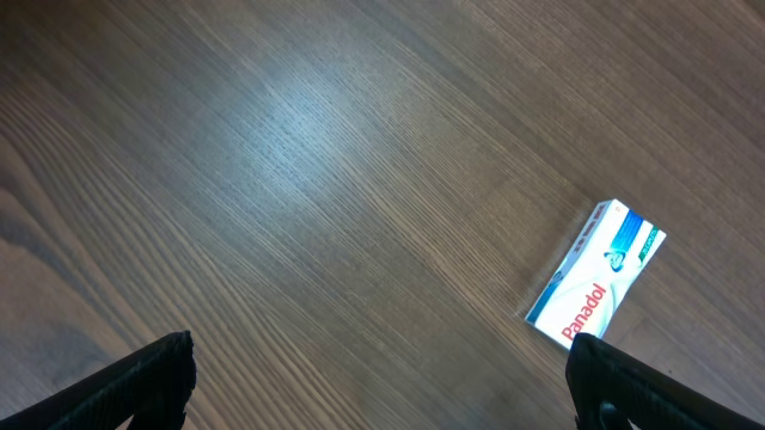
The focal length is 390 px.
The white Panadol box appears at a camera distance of 30.0cm.
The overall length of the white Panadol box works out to 11.8cm.
